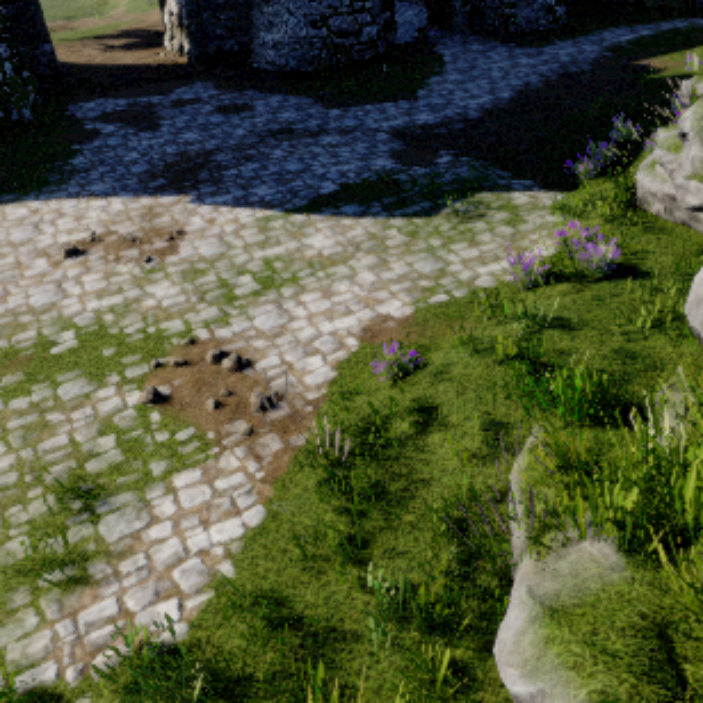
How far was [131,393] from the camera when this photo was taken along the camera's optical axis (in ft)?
32.8

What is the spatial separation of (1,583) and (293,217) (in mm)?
8207

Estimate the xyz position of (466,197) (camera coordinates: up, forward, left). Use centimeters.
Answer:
(303, 1396, -230)

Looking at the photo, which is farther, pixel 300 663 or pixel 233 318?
pixel 233 318

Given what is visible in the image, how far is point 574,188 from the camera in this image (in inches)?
572

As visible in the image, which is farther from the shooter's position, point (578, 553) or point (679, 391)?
point (679, 391)

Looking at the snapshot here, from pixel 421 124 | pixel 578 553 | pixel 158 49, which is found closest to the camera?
pixel 578 553

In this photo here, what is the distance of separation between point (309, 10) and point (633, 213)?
15587 mm

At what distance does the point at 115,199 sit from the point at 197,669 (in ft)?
36.8

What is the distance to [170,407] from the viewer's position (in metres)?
9.66

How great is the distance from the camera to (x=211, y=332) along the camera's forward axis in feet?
36.1

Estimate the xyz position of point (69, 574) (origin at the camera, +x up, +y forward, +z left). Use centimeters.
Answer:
(-218, 767, 274)

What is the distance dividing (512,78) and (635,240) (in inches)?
483

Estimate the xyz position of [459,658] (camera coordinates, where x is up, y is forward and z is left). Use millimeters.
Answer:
(-2625, 6352, -963)

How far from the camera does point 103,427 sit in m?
9.47

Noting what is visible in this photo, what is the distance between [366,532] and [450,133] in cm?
1303

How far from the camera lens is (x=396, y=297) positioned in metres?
11.2

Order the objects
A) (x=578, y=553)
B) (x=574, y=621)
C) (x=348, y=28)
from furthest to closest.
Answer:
1. (x=348, y=28)
2. (x=578, y=553)
3. (x=574, y=621)

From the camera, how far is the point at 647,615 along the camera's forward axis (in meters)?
4.86

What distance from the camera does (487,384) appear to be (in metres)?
8.60

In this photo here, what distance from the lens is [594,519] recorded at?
586 centimetres

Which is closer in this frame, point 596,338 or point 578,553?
point 578,553

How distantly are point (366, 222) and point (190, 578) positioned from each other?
7.81m
